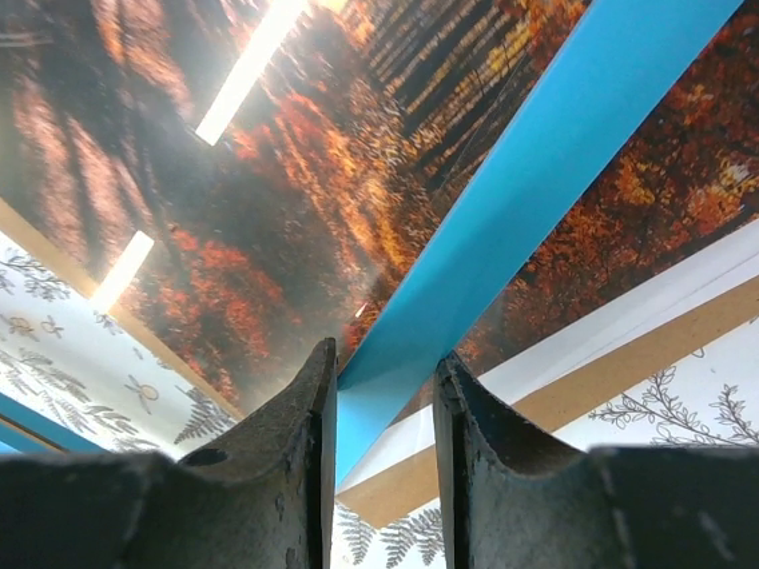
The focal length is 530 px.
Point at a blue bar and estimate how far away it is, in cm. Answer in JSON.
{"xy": [648, 23], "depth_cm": 10.0}
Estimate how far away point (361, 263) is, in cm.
17.8
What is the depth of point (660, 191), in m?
0.148
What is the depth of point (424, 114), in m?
0.150
